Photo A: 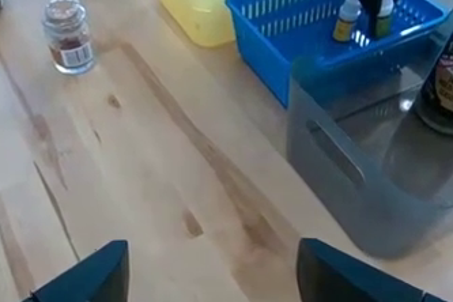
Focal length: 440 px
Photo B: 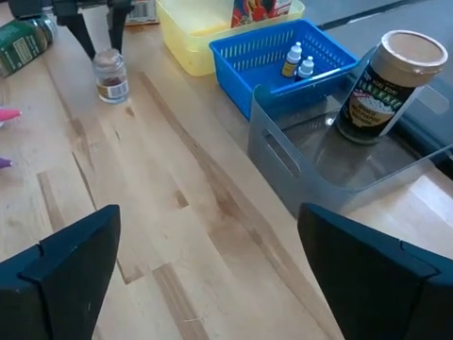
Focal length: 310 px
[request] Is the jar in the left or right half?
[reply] left
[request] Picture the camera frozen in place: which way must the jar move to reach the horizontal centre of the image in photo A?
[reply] right
